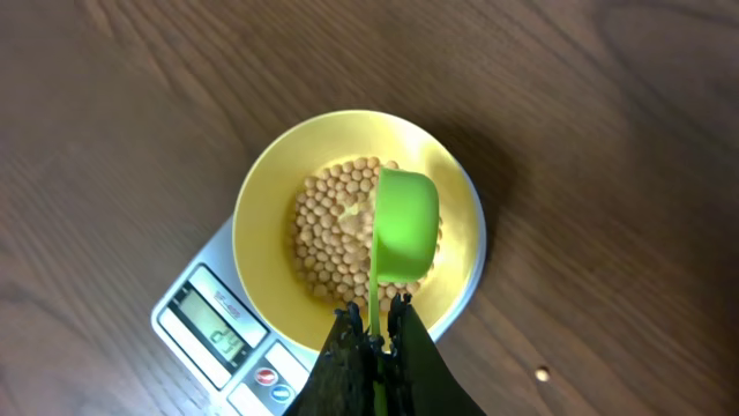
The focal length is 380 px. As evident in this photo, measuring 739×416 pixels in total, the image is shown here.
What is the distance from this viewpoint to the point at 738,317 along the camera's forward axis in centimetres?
22.9

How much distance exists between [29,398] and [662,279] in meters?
0.452

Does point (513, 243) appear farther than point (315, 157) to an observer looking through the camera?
Yes

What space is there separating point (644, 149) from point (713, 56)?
0.081 metres

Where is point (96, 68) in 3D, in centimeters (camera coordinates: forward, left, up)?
(31.1, 22.6, 11.5)

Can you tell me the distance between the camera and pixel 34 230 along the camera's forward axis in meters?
0.296

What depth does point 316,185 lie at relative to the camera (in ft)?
0.728

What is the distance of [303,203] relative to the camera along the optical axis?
0.728ft

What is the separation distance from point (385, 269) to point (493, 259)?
158 millimetres

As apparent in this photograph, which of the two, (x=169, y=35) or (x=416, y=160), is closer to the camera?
(x=416, y=160)

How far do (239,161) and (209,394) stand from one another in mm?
168

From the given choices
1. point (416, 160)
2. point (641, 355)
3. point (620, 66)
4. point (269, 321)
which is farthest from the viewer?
point (620, 66)

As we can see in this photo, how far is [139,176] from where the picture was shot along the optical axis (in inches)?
11.49

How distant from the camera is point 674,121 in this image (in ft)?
0.821

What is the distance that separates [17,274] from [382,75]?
1.065 feet

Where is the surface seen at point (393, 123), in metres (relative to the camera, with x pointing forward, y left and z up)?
(0.186, -0.013, 0.041)

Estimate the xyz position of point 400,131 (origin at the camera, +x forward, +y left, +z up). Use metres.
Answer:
(0.189, -0.017, 0.038)

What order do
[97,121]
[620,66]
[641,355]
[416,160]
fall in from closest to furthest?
[416,160] → [641,355] → [620,66] → [97,121]

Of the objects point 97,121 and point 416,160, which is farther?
point 97,121

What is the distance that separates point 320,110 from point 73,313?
9.58 inches

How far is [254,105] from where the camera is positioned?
0.288m

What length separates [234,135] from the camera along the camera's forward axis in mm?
287

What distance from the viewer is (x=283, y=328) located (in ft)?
0.586
